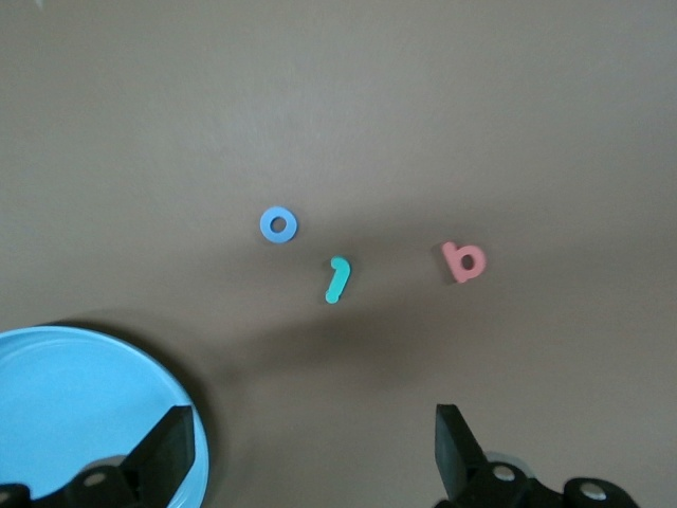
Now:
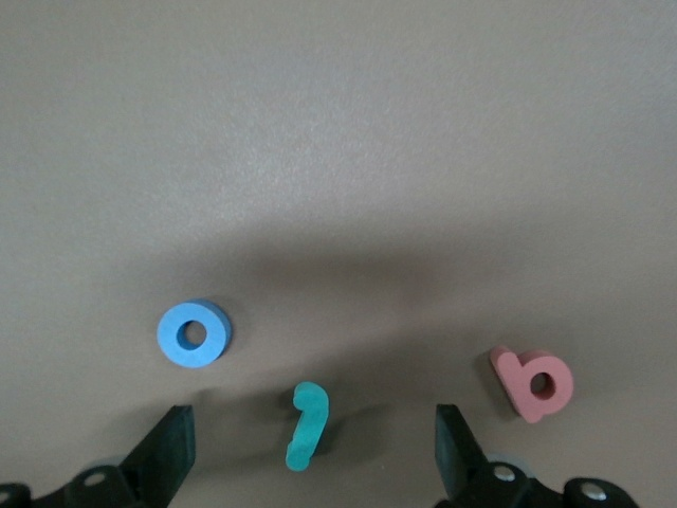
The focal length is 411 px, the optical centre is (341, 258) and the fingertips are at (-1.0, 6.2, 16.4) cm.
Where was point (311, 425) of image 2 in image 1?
[340, 278]
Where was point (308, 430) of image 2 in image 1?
[338, 281]
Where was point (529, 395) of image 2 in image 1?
[460, 267]
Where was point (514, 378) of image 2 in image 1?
[453, 257]
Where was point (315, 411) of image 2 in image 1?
[342, 270]
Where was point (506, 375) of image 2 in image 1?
[447, 254]
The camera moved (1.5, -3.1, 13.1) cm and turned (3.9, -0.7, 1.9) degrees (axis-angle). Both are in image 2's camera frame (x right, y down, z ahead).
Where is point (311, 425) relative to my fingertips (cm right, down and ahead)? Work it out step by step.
In image 1: (340, 278)
Lens distortion: small
Corrected for the turn = (340, 278) rotated by (-3.9, 0.7, -1.9) degrees = (346, 306)
Parallax in y = 306 - 425 = -119 px
Pixels from centre = 306 - 258 = 48 px
Depth = (focal length * move down - pixels from centre * move ahead) / parallax = (411 * (-3.1) - 48 * 13.1) / (-119) = (-1274.1 - 628.8) / (-119) = -1902.9 / (-119) = 16.0 cm
Right of the camera = (x - centre x) * depth / focal length = (311 - 341) * 16.0 / 411 = -1.2 cm
Down from the camera = (y - centre y) * depth / focal length = (425 - 258) * 16.0 / 411 = 6.5 cm
From the fingertips = (right, down, depth) - fingertips = (-1.2, 6.5, 16.0) - (-1.0, 6.2, 16.4) = (-0.2, 0.3, -0.4) cm
Would closing now pinch that exact spot? yes
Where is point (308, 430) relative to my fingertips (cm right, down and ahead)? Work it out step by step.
In image 1: (338, 281)
Lens distortion: small
Corrected for the turn = (338, 281) rotated by (-3.9, 0.7, -1.9) degrees = (344, 309)
Parallax in y = 309 - 430 = -121 px
Pixels from centre = 309 - 258 = 51 px
Depth = (focal length * move down - pixels from centre * move ahead) / parallax = (411 * (-3.1) - 51 * 13.1) / (-121) = (-1274.1 - 668.1) / (-121) = -1942.2 / (-121) = 16.1 cm
Right of the camera = (x - centre x) * depth / focal length = (308 - 341) * 16.1 / 411 = -1.3 cm
Down from the camera = (y - centre y) * depth / focal length = (430 - 258) * 16.1 / 411 = 6.7 cm
From the fingertips = (right, down, depth) - fingertips = (-1.3, 6.7, 16.1) - (-1.0, 6.2, 16.4) = (-0.3, 0.5, -0.3) cm
Would closing now pinch that exact spot? yes
